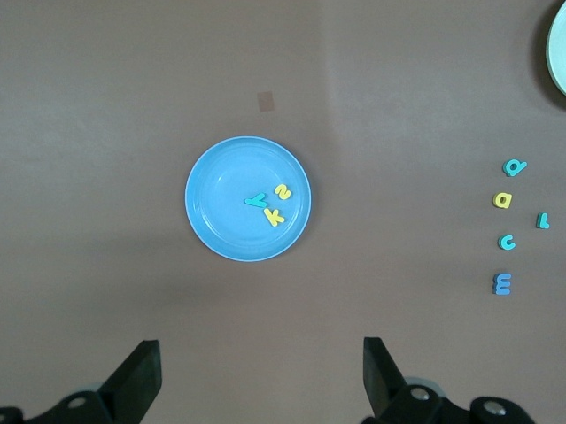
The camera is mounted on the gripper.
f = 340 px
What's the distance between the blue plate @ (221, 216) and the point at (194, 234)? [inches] approximately 2.2 in
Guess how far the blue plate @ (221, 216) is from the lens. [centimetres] approximately 56.3 cm
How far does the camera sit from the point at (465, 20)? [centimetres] approximately 52.9 cm
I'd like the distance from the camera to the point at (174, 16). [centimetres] approximately 52.9 cm
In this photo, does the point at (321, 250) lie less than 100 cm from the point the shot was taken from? yes
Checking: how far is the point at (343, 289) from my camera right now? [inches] approximately 22.9 in
